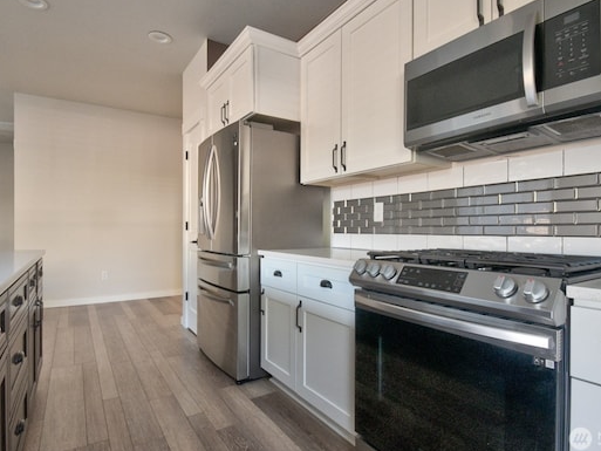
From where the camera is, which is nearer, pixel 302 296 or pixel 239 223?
pixel 302 296

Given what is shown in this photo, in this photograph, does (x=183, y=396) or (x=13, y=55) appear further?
(x=13, y=55)

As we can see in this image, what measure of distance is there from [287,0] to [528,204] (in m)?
2.19

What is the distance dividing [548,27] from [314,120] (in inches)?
54.8

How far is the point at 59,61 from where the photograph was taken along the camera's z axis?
12.1 feet

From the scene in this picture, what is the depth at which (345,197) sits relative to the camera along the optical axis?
2566 mm

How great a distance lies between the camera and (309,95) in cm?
243

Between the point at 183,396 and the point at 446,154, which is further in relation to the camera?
the point at 183,396

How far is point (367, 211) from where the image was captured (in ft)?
7.72

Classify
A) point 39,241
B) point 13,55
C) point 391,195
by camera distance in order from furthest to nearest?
point 39,241 > point 13,55 > point 391,195

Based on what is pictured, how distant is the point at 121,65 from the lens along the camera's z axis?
376cm

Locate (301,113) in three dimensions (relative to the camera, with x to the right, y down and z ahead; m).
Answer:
(0.01, -0.76, 2.51)

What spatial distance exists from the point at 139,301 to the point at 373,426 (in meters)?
4.36

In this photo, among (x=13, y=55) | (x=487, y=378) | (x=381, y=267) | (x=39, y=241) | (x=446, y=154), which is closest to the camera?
(x=487, y=378)

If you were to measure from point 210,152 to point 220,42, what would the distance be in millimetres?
1229

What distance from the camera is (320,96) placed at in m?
2.32

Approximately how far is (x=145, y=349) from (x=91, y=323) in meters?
1.20

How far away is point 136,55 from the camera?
11.7ft

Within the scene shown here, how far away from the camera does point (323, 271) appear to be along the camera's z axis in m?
1.83

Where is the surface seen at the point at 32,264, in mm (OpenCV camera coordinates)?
(-1351, 193, 1923)

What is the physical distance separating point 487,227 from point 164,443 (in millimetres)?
1821

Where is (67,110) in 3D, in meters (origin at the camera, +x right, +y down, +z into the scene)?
(-2.98, -1.47, 4.83)

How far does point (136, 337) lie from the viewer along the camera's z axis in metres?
3.46
